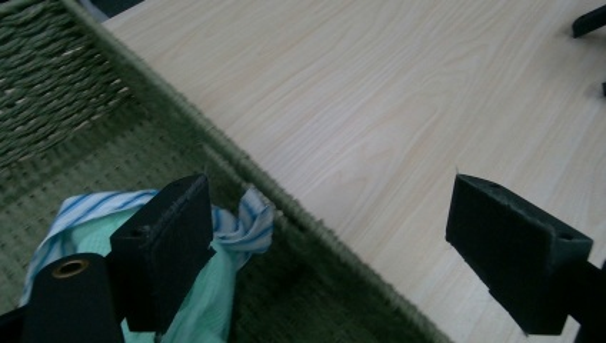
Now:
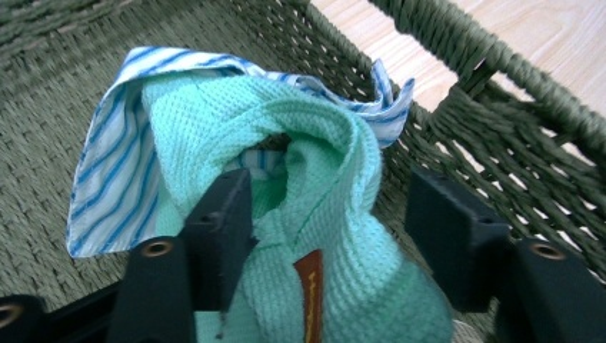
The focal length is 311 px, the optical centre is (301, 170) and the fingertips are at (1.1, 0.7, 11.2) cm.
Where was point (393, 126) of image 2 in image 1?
[260, 240]
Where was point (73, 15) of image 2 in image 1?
[31, 147]
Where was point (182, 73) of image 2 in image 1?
[102, 217]
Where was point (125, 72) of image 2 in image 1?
[56, 225]
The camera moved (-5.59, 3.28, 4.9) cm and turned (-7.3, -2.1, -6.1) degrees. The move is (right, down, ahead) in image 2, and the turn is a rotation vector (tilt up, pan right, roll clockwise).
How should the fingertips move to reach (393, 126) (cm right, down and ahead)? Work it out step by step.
Match in image 1: (260, 240)
Lens distortion: small
Without the rotation = (260, 240) rotated by (7.3, 2.1, 6.1) degrees = (267, 195)
Shift in x = 267 − 393 = -126 px
Pixels from centre = 267 − 301 = -34 px
Depth = (focal length × move right − pixels from centre × move ahead) ÷ shift = (311 × (-5.59) − (-34) × 4.9) ÷ (-126) = (-1738.49 − (-166.6)) ÷ (-126) = -1571.89 ÷ (-126) = 12.5 cm
Right of the camera = (x − centre x) × depth ÷ focal length = (393 − 301) × 12.5 ÷ 311 = 3.7 cm
Down from the camera = (y − centre y) × depth ÷ focal length = (126 − 170) × 12.5 ÷ 311 = -1.8 cm
From the fingertips = (right, down, depth) − fingertips = (3.7, -1.8, 12.5) − (1.1, 0.7, 11.2) = (2.6, -2.5, 1.3) cm
Between the fingers? no
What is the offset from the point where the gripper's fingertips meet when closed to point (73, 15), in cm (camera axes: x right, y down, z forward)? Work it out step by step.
Match in image 1: (31, 147)
Lens distortion: small
Without the rotation = (31, 147) rotated by (7.3, 2.1, 6.1) degrees = (50, 80)
Shift in y = 80 − 15 = 65 px
Pixels from centre = 80 − 170 = -90 px
Depth = (focal length × move down − pixels from centre × move ahead) ÷ shift = (311 × 3.28 − (-90) × 4.9) ÷ 65 = (1020.08 − (-441)) ÷ 65 = 1461.08 ÷ 65 = 22.5 cm
Right of the camera ≈ -16.7 cm
Down from the camera ≈ -11.4 cm
From the fingertips = (right, down, depth) − fingertips = (-16.7, -11.4, 22.5) − (1.1, 0.7, 11.2) = (-17.8, -12.1, 11.3) cm
Between the fingers? no
